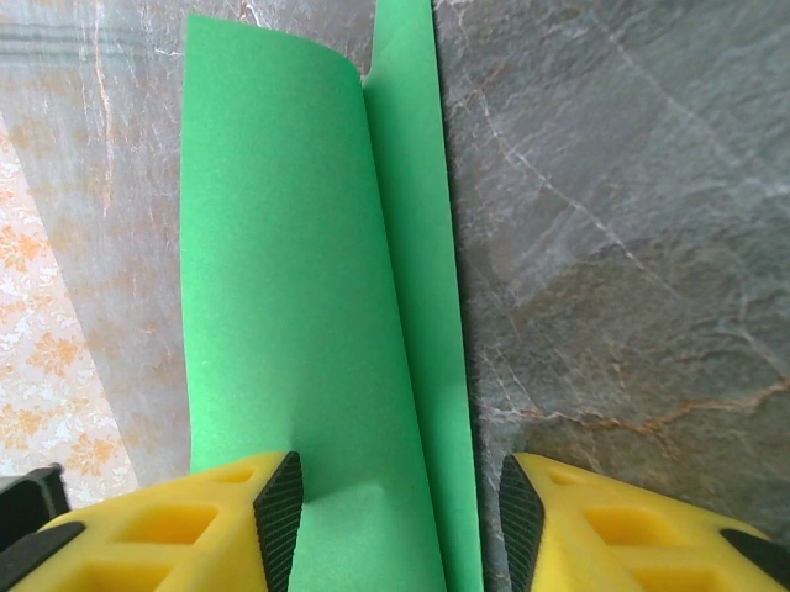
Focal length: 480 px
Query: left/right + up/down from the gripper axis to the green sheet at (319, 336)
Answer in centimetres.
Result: 1.5 centimetres to the left, 2.8 centimetres up
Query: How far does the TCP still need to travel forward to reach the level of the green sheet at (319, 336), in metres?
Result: ~0.005 metres
